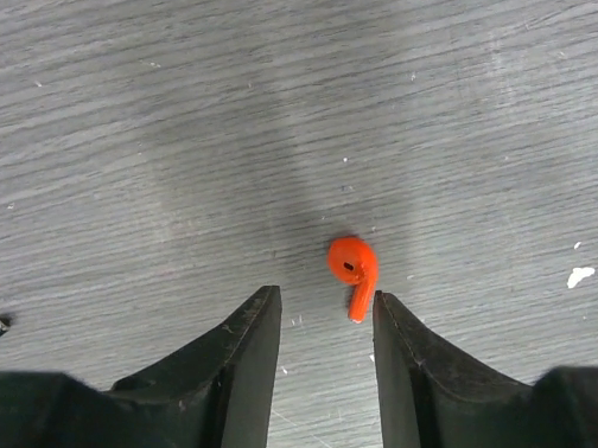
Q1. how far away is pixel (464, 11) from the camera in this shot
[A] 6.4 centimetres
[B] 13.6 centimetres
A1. [B]

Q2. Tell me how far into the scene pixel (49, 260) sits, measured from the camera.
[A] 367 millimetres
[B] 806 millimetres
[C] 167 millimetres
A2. [C]

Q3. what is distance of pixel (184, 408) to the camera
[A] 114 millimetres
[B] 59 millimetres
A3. [B]

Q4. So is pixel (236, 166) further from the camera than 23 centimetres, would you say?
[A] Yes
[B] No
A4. [B]

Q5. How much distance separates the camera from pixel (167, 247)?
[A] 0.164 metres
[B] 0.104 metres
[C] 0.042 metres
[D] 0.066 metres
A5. [A]

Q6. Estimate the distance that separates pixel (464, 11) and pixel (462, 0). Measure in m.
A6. 0.003 metres

